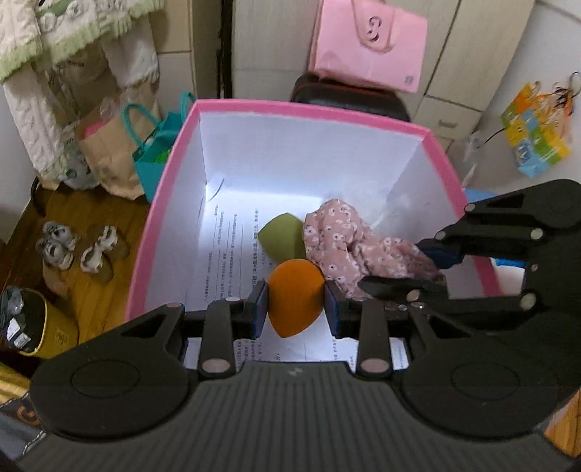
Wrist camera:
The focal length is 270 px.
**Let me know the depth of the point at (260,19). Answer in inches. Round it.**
~25in.

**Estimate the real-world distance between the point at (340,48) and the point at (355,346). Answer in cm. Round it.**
~71cm.

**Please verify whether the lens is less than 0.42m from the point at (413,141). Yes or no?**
Yes.

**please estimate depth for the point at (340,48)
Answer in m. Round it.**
~0.62m.

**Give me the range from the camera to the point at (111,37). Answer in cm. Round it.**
~49cm.

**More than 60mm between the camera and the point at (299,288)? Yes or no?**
Yes.

